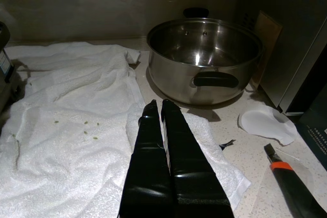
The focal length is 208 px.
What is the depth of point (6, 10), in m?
0.59
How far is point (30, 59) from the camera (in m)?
0.58
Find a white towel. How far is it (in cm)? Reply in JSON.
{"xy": [69, 128], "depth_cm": 39.8}
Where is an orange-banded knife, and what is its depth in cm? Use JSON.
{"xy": [289, 179], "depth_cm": 31.0}
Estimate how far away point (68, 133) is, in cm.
38.8
